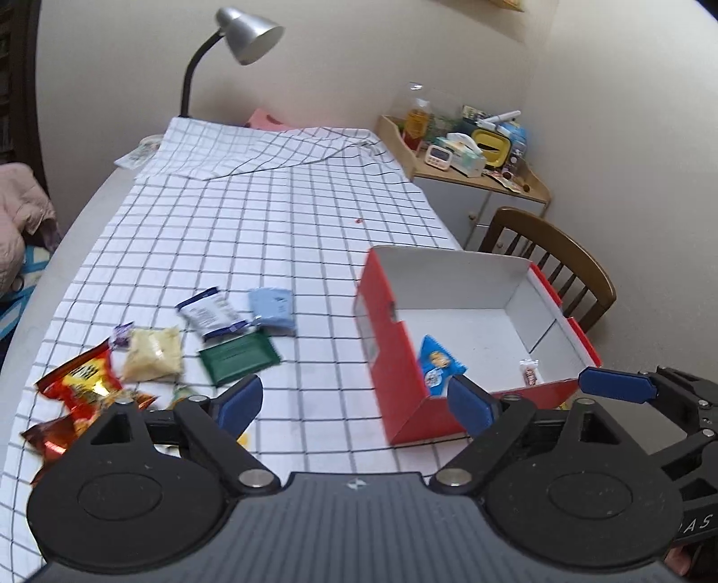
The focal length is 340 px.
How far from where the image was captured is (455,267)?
46.7 centimetres

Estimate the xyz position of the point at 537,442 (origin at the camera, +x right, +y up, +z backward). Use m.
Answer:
(0.053, -0.042, -0.081)

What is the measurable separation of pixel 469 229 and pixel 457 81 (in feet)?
1.874

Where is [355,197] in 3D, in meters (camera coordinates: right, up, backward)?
(-0.001, 0.228, -0.739)

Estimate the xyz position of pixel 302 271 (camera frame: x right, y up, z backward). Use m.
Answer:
(-0.084, 0.043, -0.519)

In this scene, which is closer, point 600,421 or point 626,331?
point 600,421

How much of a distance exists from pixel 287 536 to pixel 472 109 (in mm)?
1373

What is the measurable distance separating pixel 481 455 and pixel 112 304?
48.2cm

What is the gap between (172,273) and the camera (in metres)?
0.449

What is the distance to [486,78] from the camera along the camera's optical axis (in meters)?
1.016

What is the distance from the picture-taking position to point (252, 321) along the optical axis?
15.68 inches

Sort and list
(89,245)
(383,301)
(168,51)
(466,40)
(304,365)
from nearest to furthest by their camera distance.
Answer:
(383,301) → (304,365) → (89,245) → (168,51) → (466,40)

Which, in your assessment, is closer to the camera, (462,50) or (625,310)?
(625,310)

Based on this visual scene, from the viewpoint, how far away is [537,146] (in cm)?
110.4

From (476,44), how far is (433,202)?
67.9 cm

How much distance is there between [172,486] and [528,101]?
1.549 metres

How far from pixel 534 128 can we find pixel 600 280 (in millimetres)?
713

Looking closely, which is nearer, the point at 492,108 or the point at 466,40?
the point at 466,40

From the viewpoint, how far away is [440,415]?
0.301m

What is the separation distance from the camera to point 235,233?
551 millimetres

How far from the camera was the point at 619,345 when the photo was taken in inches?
32.51

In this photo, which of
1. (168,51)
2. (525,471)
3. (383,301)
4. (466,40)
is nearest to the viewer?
(525,471)

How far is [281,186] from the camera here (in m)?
0.711
